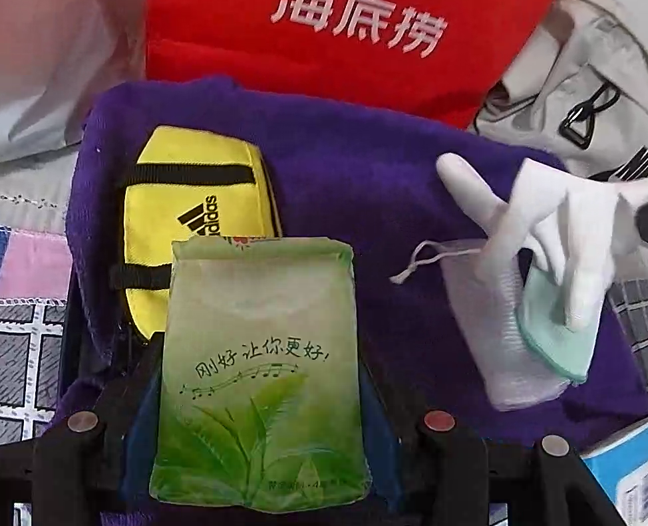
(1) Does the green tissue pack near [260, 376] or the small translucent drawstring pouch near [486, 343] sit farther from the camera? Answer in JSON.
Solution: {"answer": "small translucent drawstring pouch"}
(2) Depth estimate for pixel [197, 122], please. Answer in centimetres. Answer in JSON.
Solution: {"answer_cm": 19.4}
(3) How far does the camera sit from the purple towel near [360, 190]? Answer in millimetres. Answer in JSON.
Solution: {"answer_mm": 235}
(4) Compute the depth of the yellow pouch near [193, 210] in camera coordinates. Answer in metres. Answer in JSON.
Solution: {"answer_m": 0.166}
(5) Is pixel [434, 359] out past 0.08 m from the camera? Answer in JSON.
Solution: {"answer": true}
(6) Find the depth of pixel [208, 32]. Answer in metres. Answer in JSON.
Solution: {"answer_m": 0.185}
